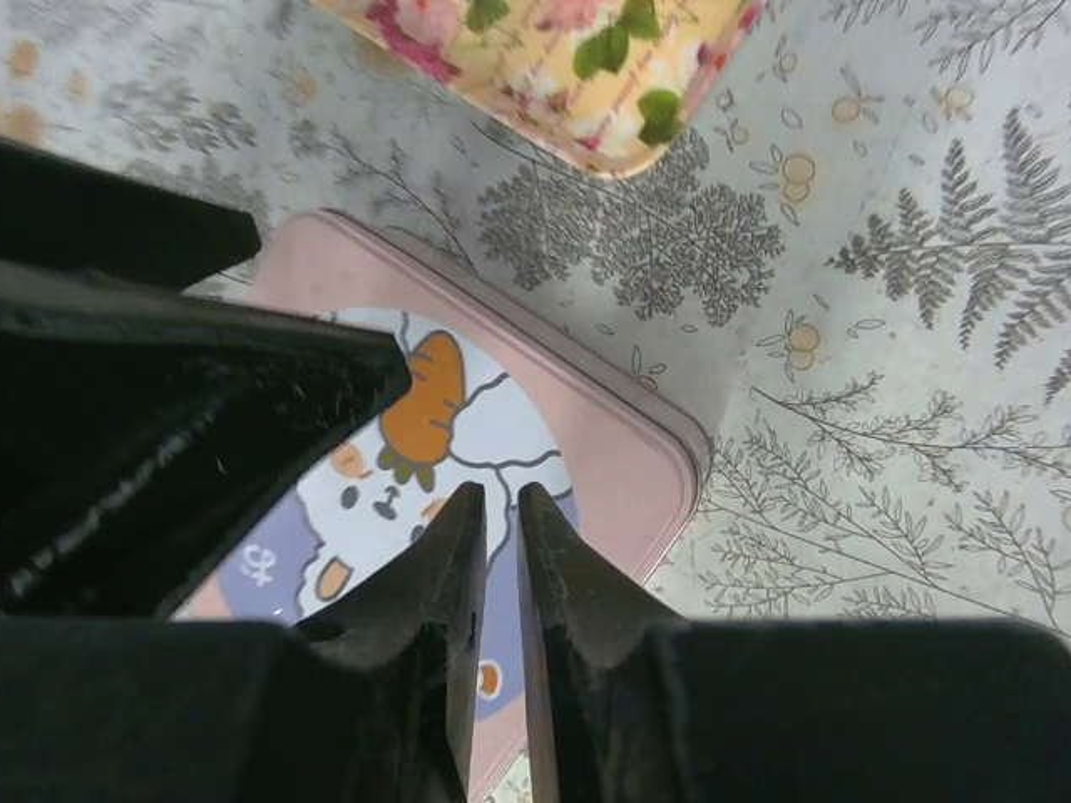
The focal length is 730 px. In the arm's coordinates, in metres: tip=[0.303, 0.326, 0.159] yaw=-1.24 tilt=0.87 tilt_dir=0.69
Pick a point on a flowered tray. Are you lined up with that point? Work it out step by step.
Flowered tray: at (593, 71)
Going straight down, the gripper lands at: (609, 445)
Error right in the image ~ -0.021 m
Error up in the image ~ 0.138 m
Image right, in the arm's axes = (cos(yaw), sin(yaw)) = (cos(-1.24), sin(-1.24)) = (0.325, -0.946)
Image up, in the arm's axes = (-sin(yaw), cos(yaw)) = (0.946, 0.325)
Move = error right * image right + error up * image up = -0.021 * (0.325, -0.946) + 0.138 * (0.946, 0.325) = (0.124, 0.065) m
New position = tip + move = (0.303, 0.326) + (0.124, 0.065) = (0.427, 0.391) m
Distance to move = sqrt(0.124**2 + 0.065**2) = 0.140 m
Lined up (within 0.02 m)? 0.140 >= 0.02, so no
